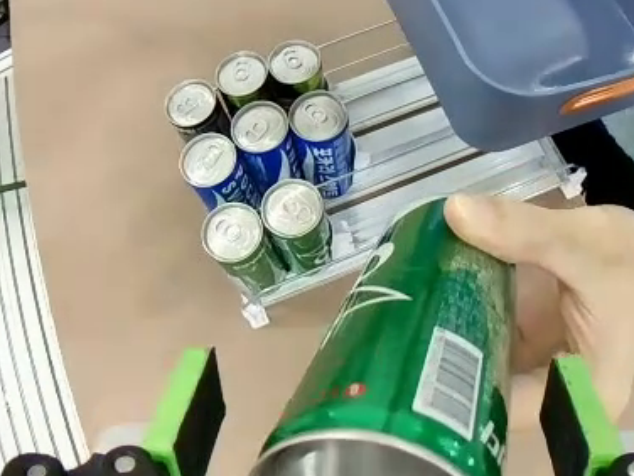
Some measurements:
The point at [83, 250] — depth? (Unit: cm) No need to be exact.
66
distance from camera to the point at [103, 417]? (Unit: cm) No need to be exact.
60
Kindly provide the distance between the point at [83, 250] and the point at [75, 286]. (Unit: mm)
42
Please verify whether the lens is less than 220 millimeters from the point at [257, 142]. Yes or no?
no
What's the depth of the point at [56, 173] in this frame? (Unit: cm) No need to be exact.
70
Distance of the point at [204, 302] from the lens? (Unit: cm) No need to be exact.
63
